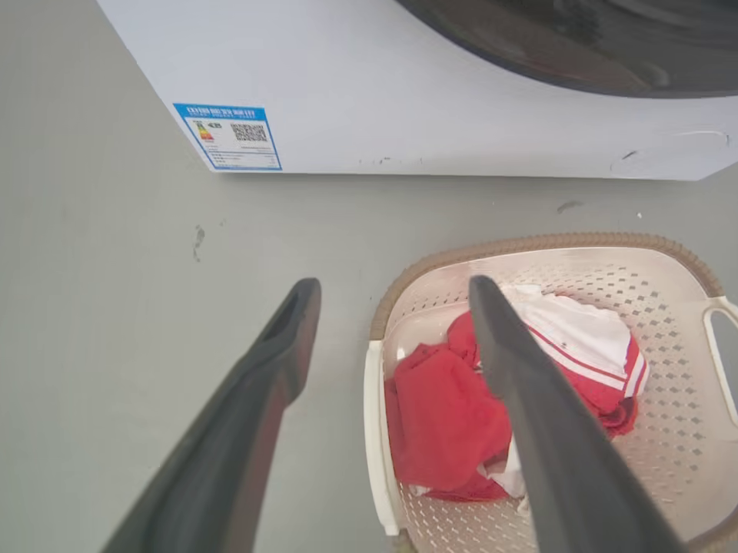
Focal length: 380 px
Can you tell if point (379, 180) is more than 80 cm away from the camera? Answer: No.
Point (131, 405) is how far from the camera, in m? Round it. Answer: Approx. 0.40 m.
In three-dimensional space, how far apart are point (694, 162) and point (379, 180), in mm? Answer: Approx. 387 mm.
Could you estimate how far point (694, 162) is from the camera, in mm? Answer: Approx. 410 mm.
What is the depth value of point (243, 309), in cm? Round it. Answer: Approx. 43 cm.
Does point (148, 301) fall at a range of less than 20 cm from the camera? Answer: No.
